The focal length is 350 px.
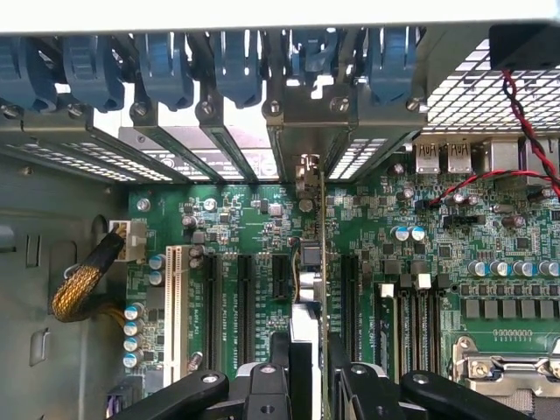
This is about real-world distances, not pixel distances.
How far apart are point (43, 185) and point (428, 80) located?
6.38 inches

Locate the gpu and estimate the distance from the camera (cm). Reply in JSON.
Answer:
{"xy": [312, 262], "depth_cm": 15.6}

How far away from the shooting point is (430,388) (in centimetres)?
8.7

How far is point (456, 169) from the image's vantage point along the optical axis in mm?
192

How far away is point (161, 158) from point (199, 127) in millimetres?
53

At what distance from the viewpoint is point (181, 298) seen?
0.198 m

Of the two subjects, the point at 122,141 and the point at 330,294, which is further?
the point at 330,294

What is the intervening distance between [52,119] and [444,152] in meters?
0.188

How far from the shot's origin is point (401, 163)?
205 mm

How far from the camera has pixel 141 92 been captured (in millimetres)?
103

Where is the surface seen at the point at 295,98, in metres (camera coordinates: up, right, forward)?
(0.034, 0.005, 0.102)

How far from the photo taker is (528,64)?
0.265 feet

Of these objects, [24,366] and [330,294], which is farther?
[330,294]

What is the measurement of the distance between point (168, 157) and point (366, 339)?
5.92 inches

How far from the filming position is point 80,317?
162mm

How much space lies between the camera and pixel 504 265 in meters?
0.196

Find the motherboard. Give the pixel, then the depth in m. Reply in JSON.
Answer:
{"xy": [236, 219], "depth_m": 0.211}

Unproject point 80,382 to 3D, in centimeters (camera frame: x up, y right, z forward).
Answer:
(-8.8, -10.3, 17.7)

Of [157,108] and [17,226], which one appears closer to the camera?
[157,108]
